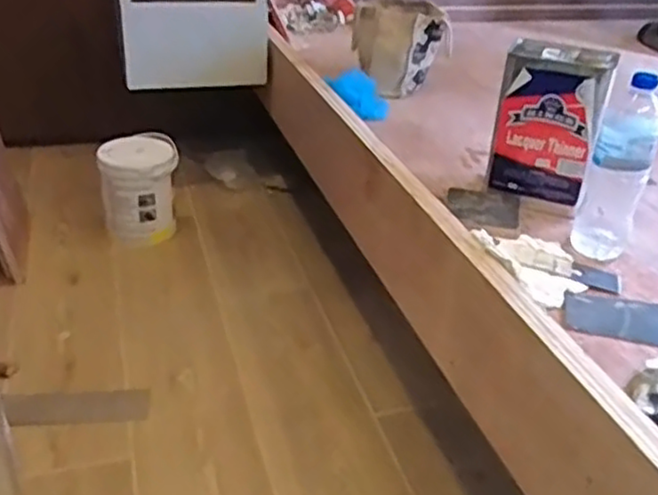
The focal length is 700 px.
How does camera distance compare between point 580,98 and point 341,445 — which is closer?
point 580,98

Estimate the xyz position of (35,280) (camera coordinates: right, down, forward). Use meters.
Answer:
(-0.680, 0.077, 1.625)

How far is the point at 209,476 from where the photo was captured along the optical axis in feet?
3.618

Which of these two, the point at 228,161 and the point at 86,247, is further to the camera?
the point at 228,161

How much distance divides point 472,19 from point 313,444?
1.755 m

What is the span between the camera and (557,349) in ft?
2.517

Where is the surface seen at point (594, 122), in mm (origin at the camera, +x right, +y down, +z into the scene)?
(385, -181, 1018)

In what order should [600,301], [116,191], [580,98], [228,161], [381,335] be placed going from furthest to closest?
[228,161]
[116,191]
[381,335]
[580,98]
[600,301]

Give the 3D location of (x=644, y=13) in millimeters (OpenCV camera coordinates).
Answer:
(1080, -800, 2407)

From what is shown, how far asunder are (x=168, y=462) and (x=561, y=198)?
0.748m

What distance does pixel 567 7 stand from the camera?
7.924 ft

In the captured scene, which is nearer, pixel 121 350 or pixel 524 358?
pixel 524 358

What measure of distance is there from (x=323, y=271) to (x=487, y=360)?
31.79 inches

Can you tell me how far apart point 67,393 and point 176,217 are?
65.9 centimetres

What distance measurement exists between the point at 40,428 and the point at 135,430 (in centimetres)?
15.2

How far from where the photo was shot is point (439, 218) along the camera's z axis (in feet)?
3.250

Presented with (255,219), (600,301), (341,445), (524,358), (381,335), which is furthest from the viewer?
(255,219)

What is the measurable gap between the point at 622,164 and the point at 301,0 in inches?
56.31

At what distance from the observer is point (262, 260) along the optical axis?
1691 millimetres

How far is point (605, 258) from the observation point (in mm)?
1009

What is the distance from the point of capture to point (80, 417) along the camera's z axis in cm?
119.1

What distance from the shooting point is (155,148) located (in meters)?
1.691

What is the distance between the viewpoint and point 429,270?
1.004 meters
